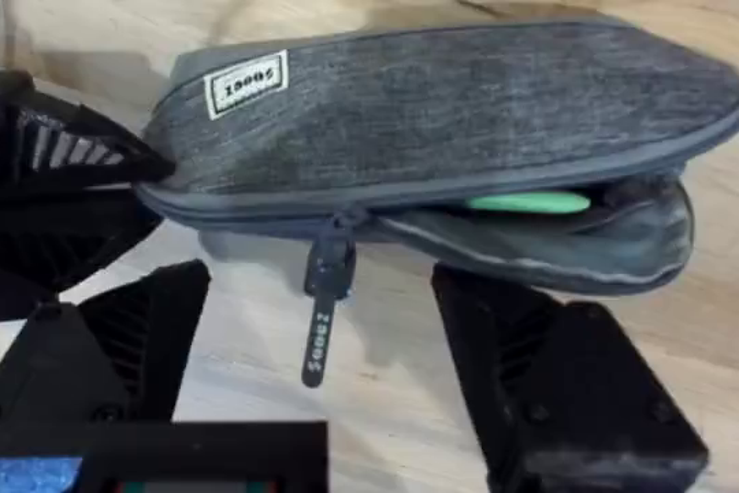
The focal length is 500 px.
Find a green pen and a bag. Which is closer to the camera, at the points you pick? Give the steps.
Green pen: at (572, 206), depth: about 21.1 cm
Bag: at (334, 137), depth: about 17.3 cm
Depths: 17.3 < 21.1
Closer to the camera: bag
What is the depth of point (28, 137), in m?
0.168
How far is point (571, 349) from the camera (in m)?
0.124
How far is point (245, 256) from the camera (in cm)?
28.3
